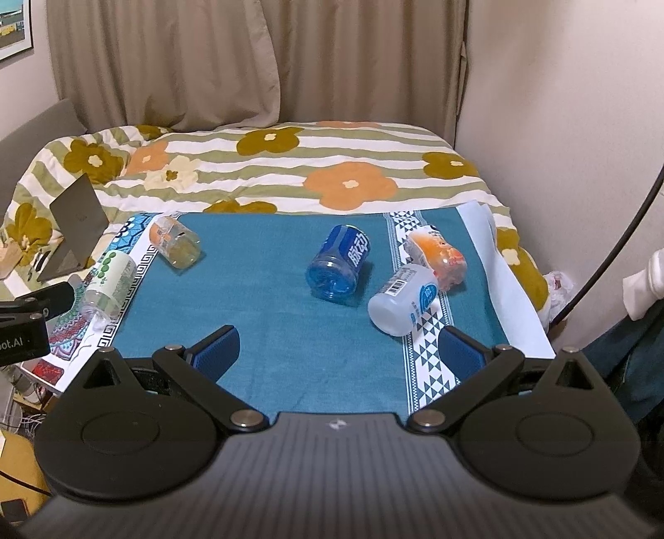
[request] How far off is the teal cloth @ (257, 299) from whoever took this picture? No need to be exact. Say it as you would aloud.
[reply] forty-one centimetres
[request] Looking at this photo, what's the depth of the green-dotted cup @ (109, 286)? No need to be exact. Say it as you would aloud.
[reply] thirty-five centimetres
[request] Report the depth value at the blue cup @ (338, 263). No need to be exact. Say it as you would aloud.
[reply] thirty-seven centimetres
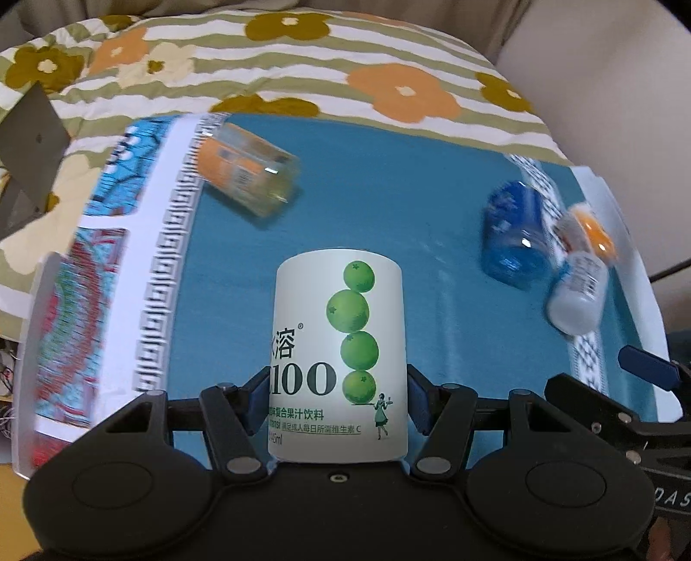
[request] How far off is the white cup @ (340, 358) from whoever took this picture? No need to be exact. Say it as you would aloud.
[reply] eleven centimetres
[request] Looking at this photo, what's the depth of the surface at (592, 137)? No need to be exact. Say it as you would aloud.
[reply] sixty-eight centimetres
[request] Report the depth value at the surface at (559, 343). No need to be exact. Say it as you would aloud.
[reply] twenty-nine centimetres
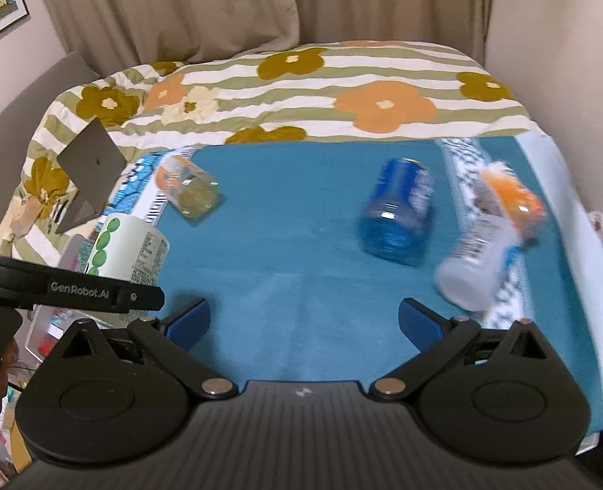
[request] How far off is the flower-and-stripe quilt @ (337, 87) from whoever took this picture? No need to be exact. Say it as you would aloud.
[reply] eighty-three centimetres
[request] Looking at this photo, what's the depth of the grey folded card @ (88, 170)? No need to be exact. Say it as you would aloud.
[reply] sixty-six centimetres
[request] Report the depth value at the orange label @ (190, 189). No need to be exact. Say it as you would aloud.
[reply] thirty-three centimetres
